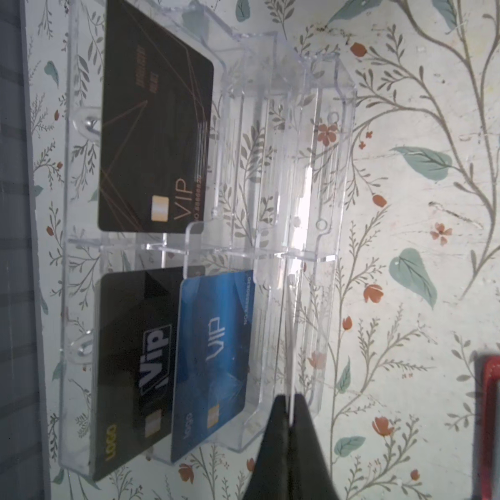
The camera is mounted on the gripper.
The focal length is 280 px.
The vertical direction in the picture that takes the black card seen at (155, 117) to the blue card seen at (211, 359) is down.
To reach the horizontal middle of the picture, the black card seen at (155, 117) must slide right.
